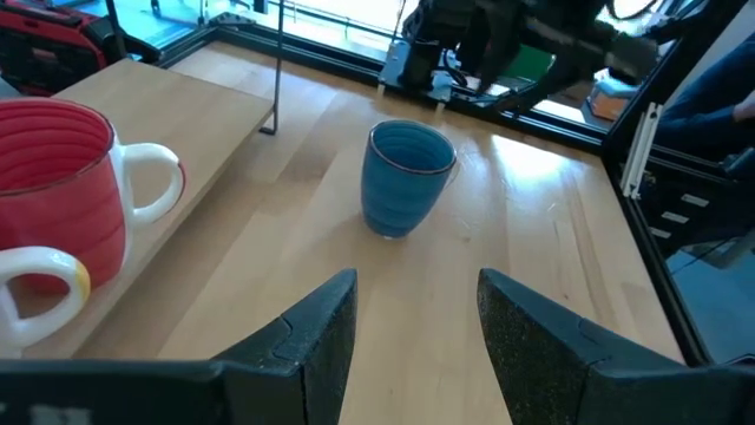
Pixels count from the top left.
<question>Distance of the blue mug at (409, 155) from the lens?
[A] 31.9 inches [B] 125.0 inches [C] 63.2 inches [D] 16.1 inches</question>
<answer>D</answer>
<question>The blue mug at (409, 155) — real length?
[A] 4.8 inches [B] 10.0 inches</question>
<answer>A</answer>
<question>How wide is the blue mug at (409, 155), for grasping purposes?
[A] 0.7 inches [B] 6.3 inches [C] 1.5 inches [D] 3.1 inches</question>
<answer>D</answer>
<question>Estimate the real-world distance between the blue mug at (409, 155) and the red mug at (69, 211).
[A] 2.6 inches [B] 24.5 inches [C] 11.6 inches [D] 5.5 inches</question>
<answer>C</answer>
